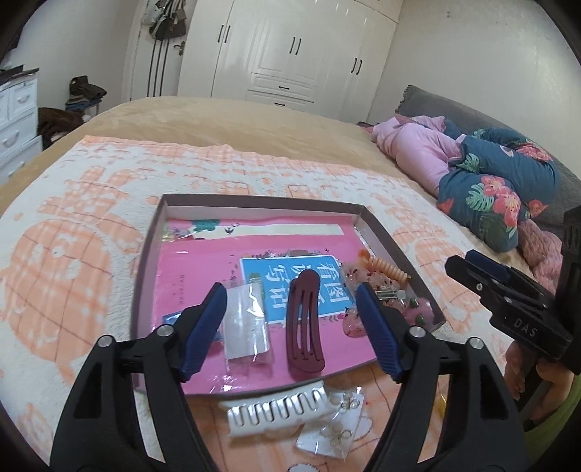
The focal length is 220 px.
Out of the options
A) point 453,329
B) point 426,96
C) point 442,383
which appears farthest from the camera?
point 426,96

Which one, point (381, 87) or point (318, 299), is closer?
point (318, 299)

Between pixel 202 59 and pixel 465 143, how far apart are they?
8.065 ft

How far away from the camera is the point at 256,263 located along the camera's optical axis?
0.247 meters

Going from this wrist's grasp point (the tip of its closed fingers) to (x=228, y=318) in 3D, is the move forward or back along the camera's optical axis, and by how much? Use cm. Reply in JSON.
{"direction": "forward", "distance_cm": 5.0}

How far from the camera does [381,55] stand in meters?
2.009

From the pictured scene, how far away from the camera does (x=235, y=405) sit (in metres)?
0.106

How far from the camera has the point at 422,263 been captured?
1.078ft

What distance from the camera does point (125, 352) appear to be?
0.059 m

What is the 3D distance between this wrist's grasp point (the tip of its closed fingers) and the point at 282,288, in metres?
0.102

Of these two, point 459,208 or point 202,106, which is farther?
point 202,106

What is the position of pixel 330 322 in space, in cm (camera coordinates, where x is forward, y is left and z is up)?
(21.2, -4.1, -9.3)

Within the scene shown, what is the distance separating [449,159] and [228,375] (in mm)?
932

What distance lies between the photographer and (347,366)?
175 mm

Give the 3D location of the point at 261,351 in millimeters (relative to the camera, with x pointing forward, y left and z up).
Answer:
(154, 22, -93)

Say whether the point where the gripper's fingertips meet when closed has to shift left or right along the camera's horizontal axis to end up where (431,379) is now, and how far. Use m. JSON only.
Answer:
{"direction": "right", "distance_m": 0.044}

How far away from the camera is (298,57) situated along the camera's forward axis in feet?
6.384

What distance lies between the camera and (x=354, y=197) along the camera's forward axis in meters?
0.443

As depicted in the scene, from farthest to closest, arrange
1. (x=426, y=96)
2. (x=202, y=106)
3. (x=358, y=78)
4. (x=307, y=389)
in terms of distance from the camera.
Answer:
(x=358, y=78), (x=426, y=96), (x=202, y=106), (x=307, y=389)

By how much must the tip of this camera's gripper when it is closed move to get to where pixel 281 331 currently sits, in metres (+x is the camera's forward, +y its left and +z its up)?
(0.060, 0.007, -0.057)

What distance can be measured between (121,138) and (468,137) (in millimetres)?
1132

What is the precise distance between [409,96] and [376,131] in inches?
38.73

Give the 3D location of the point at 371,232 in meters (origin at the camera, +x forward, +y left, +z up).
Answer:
(0.332, -0.127, -0.001)

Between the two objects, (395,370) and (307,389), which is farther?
(307,389)

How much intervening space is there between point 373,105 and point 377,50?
0.799m

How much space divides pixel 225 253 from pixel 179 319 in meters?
0.171

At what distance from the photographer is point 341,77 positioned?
7.145ft
